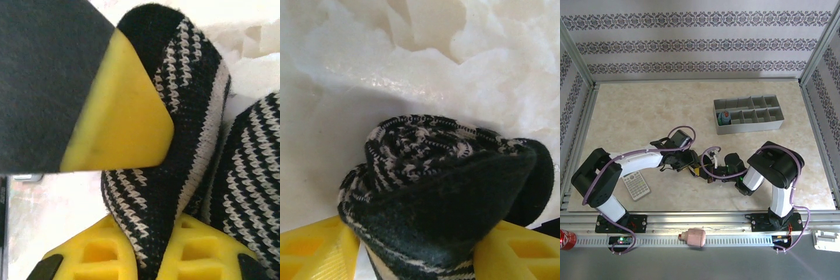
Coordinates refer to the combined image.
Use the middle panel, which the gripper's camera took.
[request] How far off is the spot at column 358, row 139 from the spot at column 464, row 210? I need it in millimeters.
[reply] 56 millimeters
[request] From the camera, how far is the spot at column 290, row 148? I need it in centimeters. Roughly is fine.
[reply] 9 centimeters
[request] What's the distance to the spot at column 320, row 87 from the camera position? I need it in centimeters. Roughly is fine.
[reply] 9 centimeters
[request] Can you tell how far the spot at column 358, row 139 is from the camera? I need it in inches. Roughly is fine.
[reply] 4 inches
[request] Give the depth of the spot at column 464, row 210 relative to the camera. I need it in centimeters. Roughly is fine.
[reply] 6 centimeters
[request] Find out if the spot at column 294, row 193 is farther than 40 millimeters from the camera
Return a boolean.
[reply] true
